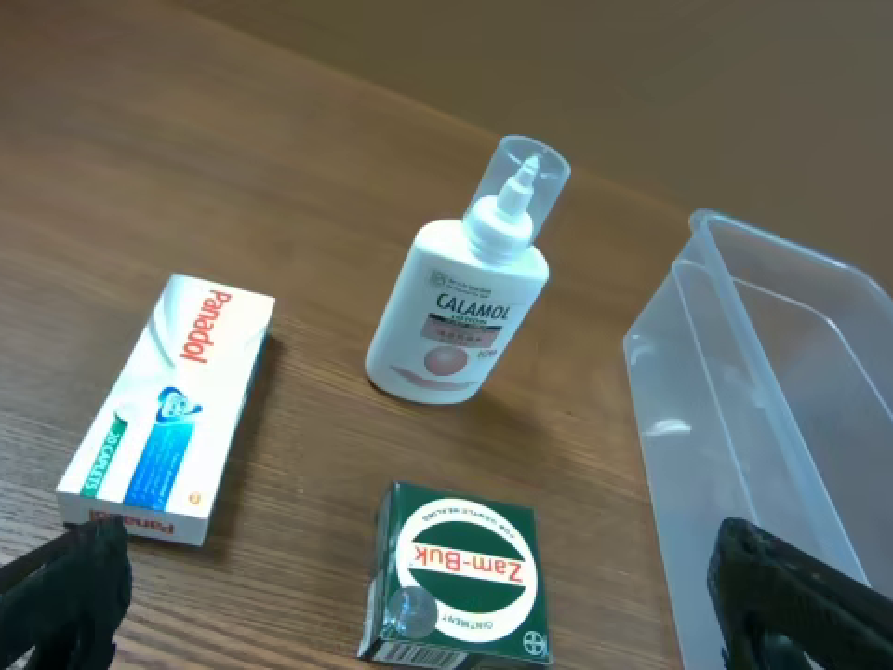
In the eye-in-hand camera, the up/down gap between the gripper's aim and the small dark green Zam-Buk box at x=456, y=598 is 4.3 inches down.
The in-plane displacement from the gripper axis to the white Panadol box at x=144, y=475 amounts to 3.9 inches to the left and 2.6 inches down.
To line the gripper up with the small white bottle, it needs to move 0.8 inches to the right.
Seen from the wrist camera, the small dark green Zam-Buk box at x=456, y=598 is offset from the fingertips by 0.5 inches to the right.
